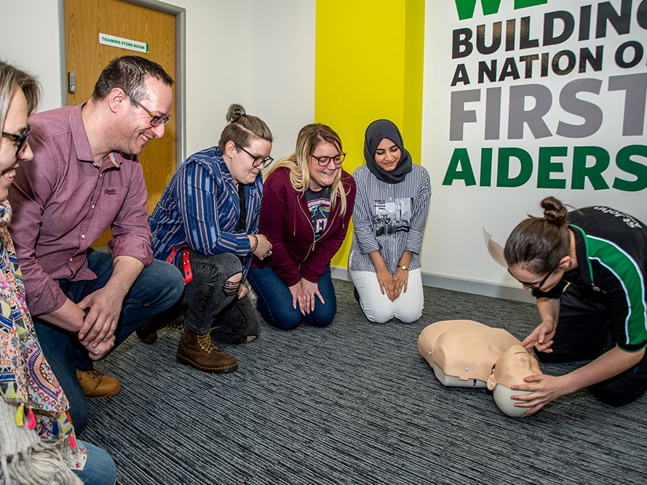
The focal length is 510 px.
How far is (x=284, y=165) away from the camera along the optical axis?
8.32ft

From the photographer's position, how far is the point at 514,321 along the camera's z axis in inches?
107

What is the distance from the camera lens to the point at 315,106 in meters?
3.95

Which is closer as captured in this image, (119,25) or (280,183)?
(280,183)

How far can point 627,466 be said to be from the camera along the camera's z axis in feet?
4.69

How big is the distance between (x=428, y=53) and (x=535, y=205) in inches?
48.7

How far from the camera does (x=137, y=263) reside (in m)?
1.69

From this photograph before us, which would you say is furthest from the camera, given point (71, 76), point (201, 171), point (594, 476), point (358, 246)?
point (71, 76)

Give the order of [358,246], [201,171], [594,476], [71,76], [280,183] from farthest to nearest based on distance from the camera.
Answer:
[71,76], [358,246], [280,183], [201,171], [594,476]

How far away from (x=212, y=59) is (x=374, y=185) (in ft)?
7.15

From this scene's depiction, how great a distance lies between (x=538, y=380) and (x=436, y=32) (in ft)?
8.33

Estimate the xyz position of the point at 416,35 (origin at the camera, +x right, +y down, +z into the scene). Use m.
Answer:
(0.62, -1.39, 3.38)

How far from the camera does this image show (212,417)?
1.66m

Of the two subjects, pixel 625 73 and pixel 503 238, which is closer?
pixel 625 73

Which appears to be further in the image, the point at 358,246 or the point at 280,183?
the point at 358,246

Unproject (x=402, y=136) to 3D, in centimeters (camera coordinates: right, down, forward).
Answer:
(55, -74, 352)

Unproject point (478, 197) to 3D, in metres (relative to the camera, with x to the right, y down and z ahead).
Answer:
(1.01, -0.29, 3.30)

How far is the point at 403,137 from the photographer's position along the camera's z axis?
11.6 feet

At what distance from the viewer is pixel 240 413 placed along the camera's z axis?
1690 millimetres

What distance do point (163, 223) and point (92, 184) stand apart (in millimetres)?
601

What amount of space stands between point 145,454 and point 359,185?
6.05 feet

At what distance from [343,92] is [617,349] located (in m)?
2.71

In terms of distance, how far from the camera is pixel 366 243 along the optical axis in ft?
9.22
